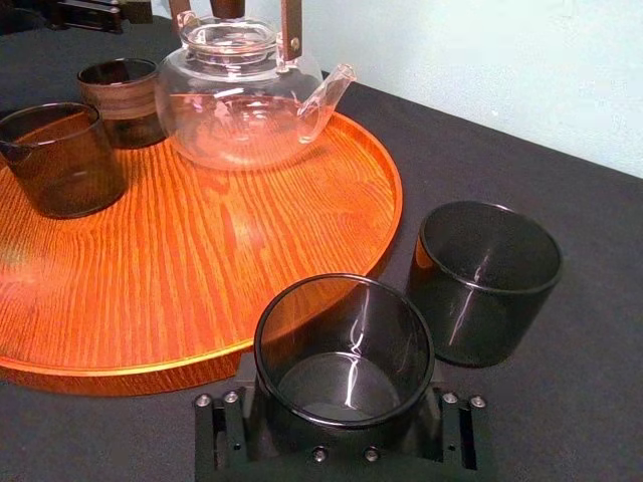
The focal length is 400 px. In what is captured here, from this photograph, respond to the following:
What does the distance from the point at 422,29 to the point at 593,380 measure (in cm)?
37.6

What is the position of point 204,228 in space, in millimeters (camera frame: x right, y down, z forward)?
(-85, -13, 281)

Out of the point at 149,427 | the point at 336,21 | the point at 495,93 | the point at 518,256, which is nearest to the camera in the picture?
the point at 149,427

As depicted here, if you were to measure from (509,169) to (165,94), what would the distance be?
0.296m

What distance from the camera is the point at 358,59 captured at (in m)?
0.498

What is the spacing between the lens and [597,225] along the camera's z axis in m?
0.285

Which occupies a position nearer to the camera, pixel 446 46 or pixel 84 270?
pixel 84 270

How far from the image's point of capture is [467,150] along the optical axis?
0.368 meters

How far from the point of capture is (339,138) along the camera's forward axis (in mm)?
380

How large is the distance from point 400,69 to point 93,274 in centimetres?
39.1

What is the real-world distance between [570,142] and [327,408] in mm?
348

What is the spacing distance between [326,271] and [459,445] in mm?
132

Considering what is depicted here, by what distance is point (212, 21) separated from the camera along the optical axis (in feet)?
1.008

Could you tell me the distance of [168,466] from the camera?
0.544 feet

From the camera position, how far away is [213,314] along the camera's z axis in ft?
0.733

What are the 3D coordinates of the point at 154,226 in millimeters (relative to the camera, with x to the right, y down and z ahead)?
(-121, -15, 281)

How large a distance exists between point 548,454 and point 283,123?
10.43 inches

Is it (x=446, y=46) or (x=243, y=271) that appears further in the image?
(x=446, y=46)

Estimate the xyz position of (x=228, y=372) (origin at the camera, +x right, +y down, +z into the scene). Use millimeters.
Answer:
(-47, 62, 194)

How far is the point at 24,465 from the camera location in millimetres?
166

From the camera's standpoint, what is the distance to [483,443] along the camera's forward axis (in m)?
0.136

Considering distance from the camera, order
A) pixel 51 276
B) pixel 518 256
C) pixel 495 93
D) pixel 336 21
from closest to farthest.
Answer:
1. pixel 518 256
2. pixel 51 276
3. pixel 495 93
4. pixel 336 21
